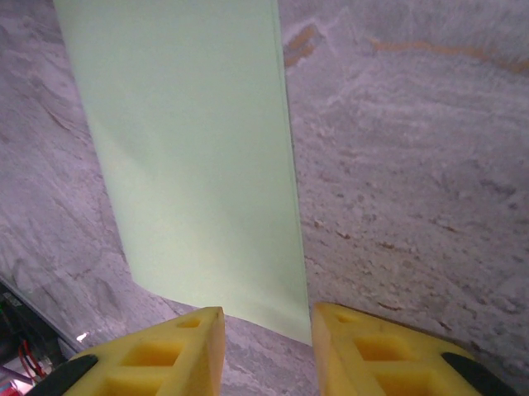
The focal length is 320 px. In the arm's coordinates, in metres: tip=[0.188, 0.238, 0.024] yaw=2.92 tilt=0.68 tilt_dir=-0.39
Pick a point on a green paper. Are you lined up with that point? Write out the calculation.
Green paper: at (180, 77)
Going straight down, the gripper lands at: (289, 302)
Error right in the image ~ -0.039 m
Error up in the image ~ 0.067 m
Image right, in the arm's axes = (cos(yaw), sin(yaw)) = (cos(2.92), sin(2.92)) = (-0.976, 0.220)
Image up, in the arm's axes = (-sin(yaw), cos(yaw)) = (-0.220, -0.976)
Move = error right * image right + error up * image up = -0.039 * (-0.976, 0.220) + 0.067 * (-0.220, -0.976) = (0.023, -0.074) m
Target = tip + move = (0.188, 0.238) + (0.023, -0.074) = (0.211, 0.164) m
Distance to move = sqrt(0.023**2 + (-0.074)**2) = 0.077 m
Lined up (within 0.02 m)? 0.077 >= 0.02, so no
